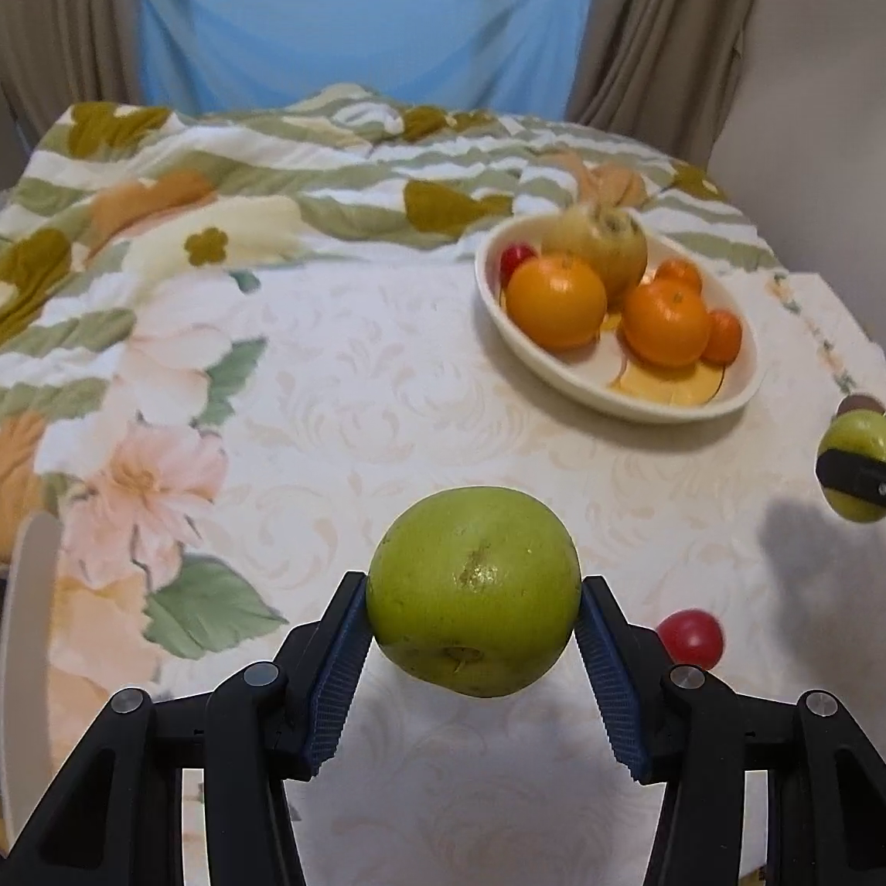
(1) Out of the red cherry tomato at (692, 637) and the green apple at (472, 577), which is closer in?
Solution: the green apple
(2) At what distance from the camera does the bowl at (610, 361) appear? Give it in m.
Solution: about 0.28 m
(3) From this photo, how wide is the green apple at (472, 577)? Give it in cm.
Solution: about 5 cm
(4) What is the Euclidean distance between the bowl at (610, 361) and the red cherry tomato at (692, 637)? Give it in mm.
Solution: about 172 mm
